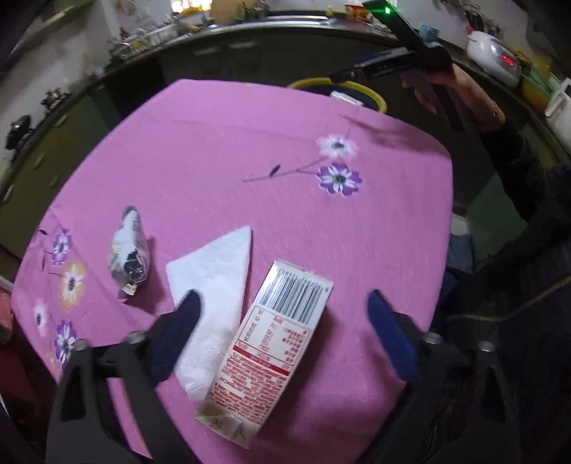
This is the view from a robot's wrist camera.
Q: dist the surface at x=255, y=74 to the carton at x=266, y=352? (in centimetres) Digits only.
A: 93.5
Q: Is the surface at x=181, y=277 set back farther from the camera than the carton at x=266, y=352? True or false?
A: True.
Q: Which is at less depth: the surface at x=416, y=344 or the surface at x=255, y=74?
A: surface at x=416, y=344
